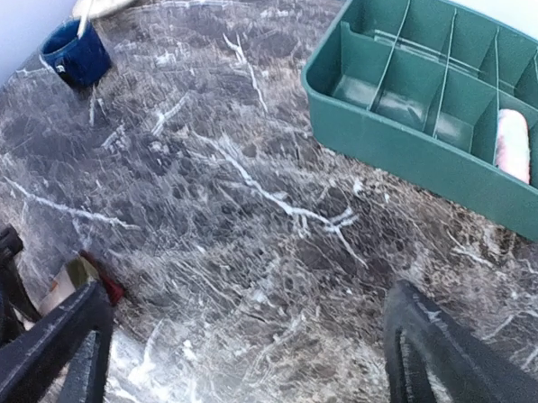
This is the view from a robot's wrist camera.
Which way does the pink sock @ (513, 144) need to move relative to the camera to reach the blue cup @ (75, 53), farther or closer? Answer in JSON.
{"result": "farther"}
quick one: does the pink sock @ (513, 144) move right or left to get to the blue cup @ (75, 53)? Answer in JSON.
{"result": "left"}
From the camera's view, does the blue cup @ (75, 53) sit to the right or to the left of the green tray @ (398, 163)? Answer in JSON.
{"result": "left"}
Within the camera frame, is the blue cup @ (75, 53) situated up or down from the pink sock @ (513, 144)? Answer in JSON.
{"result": "up"}
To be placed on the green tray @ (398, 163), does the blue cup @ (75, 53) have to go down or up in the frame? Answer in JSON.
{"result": "down"}
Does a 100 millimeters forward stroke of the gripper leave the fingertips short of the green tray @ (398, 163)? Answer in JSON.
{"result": true}
